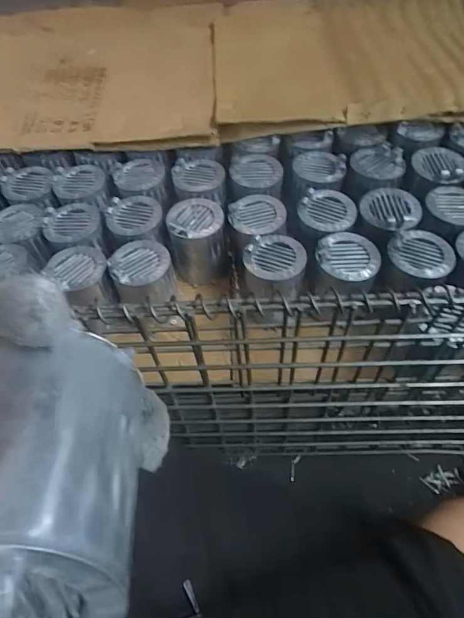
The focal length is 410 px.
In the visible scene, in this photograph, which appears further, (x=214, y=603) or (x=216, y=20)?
(x=216, y=20)

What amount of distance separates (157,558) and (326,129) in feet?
2.10

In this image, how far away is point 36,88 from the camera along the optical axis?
0.78m

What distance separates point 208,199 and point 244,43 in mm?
460

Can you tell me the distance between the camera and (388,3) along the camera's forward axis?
0.85 metres

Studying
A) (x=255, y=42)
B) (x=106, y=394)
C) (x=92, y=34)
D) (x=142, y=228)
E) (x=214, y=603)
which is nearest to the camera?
(x=106, y=394)

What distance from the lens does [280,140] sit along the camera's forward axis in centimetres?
68.7

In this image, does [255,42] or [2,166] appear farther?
[255,42]

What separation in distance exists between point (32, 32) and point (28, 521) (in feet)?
3.76

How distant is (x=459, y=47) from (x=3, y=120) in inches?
31.63

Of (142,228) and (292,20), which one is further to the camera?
(292,20)

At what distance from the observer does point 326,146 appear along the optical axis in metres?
0.67

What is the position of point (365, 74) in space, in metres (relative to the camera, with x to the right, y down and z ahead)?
(0.234, -0.411, 0.713)

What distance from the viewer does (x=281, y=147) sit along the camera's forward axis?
2.248 ft

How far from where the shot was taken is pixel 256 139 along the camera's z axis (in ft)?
2.27

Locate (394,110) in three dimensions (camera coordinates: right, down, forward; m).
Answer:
(0.258, -0.314, 0.644)

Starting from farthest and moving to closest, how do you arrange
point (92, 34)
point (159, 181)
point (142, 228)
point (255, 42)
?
1. point (92, 34)
2. point (255, 42)
3. point (159, 181)
4. point (142, 228)

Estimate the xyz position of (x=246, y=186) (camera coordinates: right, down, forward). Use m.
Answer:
(0.023, -0.193, 0.638)

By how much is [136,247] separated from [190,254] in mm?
83

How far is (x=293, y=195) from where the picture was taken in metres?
0.65

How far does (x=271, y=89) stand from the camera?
0.77 m

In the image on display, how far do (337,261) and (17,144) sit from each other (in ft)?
1.89

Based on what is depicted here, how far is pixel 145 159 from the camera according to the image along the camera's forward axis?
703 millimetres
